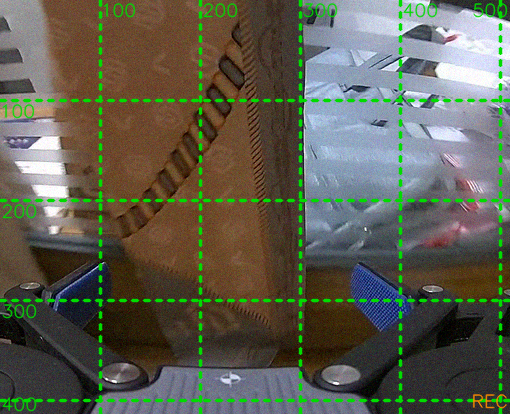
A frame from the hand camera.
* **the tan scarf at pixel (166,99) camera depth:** 16 centimetres
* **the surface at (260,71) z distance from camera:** 15 centimetres
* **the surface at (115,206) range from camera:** 21 centimetres
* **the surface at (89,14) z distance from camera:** 13 centimetres
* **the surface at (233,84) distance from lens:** 15 centimetres
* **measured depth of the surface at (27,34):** 15 centimetres
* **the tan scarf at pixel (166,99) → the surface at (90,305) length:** 10 centimetres
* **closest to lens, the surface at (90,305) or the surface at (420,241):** the surface at (90,305)
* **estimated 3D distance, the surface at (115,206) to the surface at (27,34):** 11 centimetres
